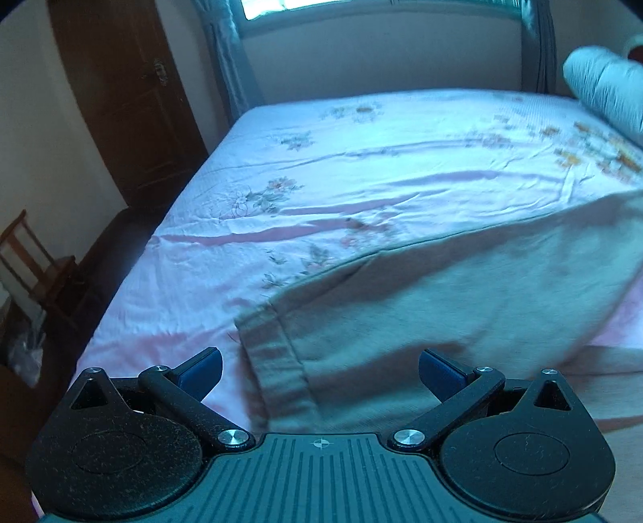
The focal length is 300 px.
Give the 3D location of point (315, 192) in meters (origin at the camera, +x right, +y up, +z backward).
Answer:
(-0.010, 0.155, -0.532)

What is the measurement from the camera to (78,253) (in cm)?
151.8

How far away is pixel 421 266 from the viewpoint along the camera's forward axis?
1.131 feet

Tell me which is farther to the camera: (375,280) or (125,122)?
(125,122)

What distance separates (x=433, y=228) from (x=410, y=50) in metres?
1.364

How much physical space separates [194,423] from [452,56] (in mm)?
1777

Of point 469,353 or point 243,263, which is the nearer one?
point 469,353

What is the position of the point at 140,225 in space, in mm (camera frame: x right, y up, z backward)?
(-1209, 351, -1739)

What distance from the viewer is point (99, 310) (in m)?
1.287

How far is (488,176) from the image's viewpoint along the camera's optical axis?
46.2 cm

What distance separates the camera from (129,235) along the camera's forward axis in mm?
1680

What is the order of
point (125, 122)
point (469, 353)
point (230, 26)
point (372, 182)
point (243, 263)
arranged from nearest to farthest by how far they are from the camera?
point (469, 353) < point (243, 263) < point (372, 182) < point (230, 26) < point (125, 122)

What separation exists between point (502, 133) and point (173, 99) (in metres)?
1.709

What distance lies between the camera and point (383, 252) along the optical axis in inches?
14.08

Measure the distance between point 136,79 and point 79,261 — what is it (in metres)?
1.229

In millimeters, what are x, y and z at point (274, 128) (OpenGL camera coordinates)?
(-145, 463, -850)

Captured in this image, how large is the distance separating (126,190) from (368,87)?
1830mm

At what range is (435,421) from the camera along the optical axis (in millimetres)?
67

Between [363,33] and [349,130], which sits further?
[363,33]

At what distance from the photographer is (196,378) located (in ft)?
0.362

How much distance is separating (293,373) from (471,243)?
10.66 inches

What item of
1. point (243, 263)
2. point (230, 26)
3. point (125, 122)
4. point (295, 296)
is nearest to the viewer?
point (295, 296)

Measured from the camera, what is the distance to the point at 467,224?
0.395 metres
